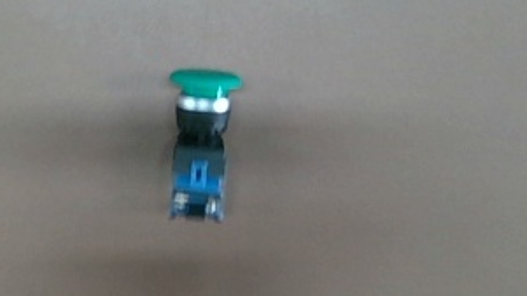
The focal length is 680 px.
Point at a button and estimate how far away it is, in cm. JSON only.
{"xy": [202, 148], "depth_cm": 36.1}
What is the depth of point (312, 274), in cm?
40.8
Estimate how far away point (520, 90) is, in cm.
38.2
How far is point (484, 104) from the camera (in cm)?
38.5
